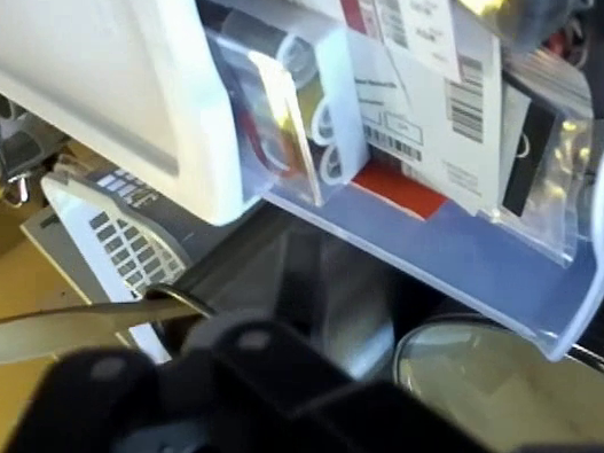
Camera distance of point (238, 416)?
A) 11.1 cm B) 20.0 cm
A
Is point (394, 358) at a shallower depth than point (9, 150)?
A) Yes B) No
A
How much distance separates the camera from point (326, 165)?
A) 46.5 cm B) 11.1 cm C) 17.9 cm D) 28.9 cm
D
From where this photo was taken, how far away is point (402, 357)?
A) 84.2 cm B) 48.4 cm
B
